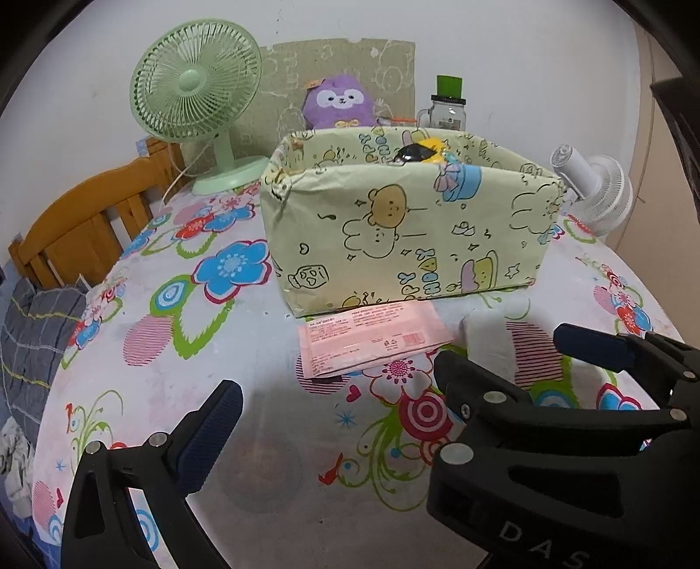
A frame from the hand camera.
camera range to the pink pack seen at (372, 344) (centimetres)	15.4
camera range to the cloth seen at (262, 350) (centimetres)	16.5
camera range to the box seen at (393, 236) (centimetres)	14.1
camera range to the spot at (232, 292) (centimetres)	20.6
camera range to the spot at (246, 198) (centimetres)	35.7
